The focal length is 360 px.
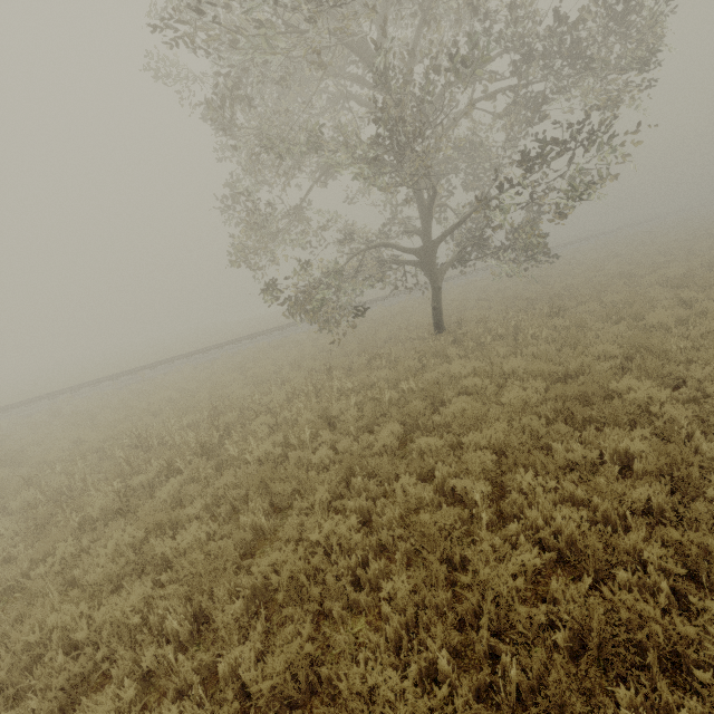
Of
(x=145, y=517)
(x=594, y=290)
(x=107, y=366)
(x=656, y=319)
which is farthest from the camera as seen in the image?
(x=107, y=366)

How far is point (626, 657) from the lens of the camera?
3.07 metres

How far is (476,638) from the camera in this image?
3506mm

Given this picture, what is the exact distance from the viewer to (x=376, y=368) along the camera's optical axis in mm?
11914

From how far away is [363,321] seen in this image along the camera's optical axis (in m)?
21.9

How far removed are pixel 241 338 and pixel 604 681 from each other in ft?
85.8

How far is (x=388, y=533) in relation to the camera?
4750 millimetres

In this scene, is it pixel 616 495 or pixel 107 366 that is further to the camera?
pixel 107 366

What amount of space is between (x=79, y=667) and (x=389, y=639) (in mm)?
3616

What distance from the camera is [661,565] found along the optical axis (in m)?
3.76

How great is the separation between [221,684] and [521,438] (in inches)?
199

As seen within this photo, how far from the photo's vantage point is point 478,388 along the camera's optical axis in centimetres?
830

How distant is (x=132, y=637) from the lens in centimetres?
422

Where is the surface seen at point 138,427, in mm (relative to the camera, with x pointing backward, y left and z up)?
(-11102, 6782, -2203)

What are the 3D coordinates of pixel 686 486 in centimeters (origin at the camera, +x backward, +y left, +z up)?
(-432, -399, -157)

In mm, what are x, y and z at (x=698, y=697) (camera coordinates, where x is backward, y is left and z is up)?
(-2725, -2610, -2601)

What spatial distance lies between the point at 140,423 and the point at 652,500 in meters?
13.0

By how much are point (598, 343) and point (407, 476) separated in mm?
6874

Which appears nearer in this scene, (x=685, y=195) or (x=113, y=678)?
(x=113, y=678)

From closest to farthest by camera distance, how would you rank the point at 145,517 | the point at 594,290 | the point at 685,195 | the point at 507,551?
the point at 507,551 < the point at 145,517 < the point at 594,290 < the point at 685,195

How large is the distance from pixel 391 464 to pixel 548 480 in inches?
104

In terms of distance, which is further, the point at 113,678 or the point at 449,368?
the point at 449,368

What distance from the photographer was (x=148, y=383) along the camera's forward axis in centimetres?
1995
